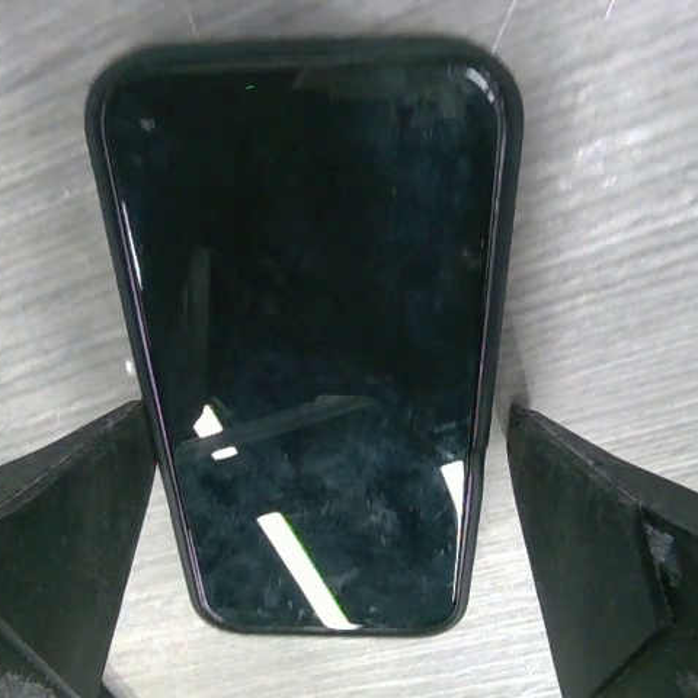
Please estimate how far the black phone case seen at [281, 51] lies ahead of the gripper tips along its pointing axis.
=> approx. 2.6 cm
